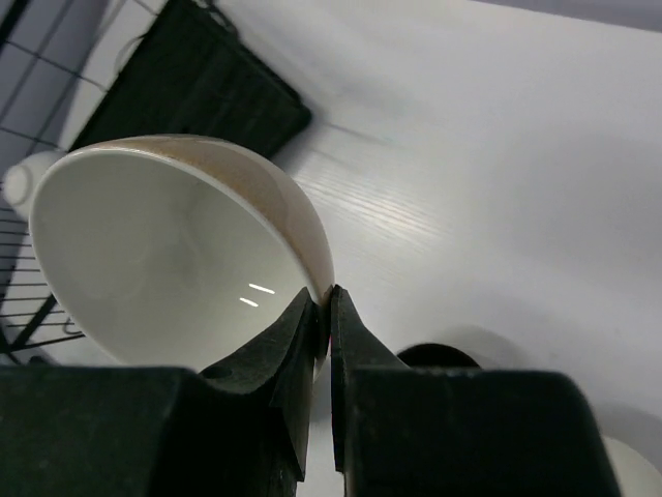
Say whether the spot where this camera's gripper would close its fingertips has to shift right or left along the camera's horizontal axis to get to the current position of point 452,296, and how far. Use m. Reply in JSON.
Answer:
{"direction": "right", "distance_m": 0.128}

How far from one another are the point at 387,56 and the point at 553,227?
27.7 cm

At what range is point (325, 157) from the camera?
1.683 feet

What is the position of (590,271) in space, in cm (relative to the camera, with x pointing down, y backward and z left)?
(2.5, -39.2, -24.4)

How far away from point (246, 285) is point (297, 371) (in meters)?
0.125

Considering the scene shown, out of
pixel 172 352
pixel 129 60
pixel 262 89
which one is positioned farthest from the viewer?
pixel 129 60

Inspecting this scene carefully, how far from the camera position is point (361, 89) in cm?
50.1

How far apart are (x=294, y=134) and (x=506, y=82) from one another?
0.828 feet

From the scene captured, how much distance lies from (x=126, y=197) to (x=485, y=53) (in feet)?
1.399

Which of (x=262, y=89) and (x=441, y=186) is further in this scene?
(x=262, y=89)

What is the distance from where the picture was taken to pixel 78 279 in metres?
0.163

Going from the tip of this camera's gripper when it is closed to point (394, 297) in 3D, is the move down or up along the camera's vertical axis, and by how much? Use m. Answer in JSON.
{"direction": "down", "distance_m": 0.041}

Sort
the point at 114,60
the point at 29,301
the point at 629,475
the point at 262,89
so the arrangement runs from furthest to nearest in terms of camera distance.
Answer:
1. the point at 29,301
2. the point at 114,60
3. the point at 262,89
4. the point at 629,475

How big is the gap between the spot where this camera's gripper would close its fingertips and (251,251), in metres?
0.054

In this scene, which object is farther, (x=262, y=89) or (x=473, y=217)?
(x=262, y=89)

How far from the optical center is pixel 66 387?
0.033 m

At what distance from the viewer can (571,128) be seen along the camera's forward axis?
1.341ft

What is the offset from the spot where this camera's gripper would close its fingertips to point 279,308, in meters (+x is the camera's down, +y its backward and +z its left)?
(0.011, -0.041, 0.023)

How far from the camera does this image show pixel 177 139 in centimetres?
12.9

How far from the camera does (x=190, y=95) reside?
1.891ft

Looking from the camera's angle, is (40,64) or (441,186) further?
(40,64)

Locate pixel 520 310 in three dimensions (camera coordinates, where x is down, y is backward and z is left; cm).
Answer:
(6.6, -41.4, -18.6)

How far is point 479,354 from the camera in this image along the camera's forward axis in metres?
0.425

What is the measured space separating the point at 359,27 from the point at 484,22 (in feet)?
0.497

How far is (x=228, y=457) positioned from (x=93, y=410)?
18mm

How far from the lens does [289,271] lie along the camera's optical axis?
18.3 cm

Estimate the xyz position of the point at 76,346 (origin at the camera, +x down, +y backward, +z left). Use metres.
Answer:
(0.165, -0.660, 0.432)
